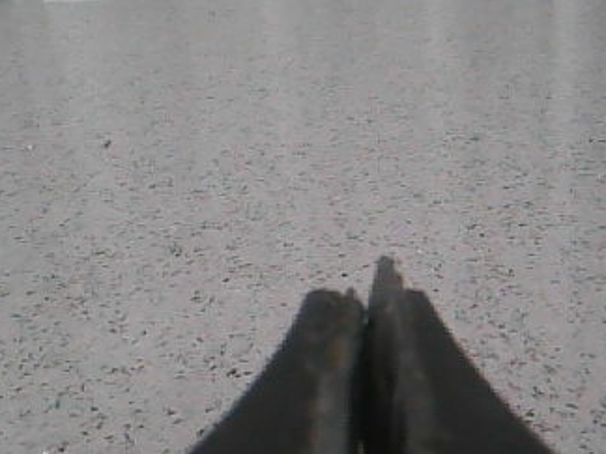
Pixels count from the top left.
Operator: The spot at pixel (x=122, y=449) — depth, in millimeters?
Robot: I'd say 248 millimeters.
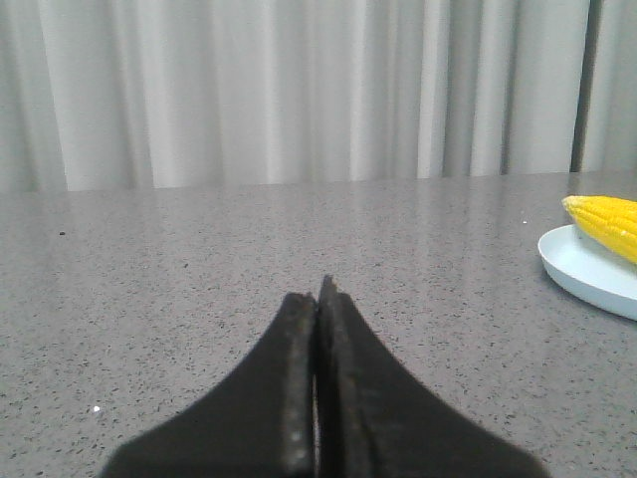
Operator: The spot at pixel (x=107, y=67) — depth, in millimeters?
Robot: I'd say 693 millimeters.
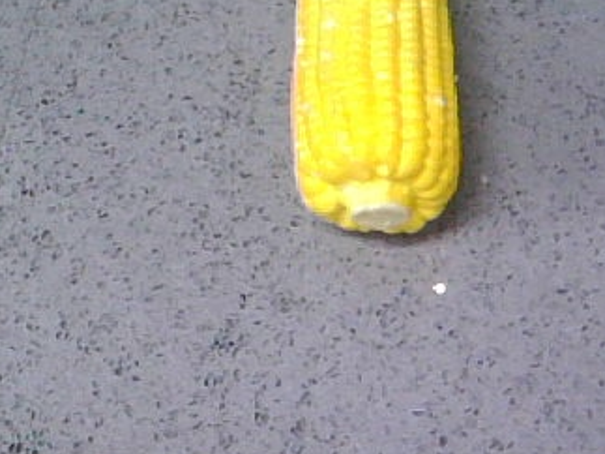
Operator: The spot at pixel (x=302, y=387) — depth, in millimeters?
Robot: I'd say 271 millimeters.
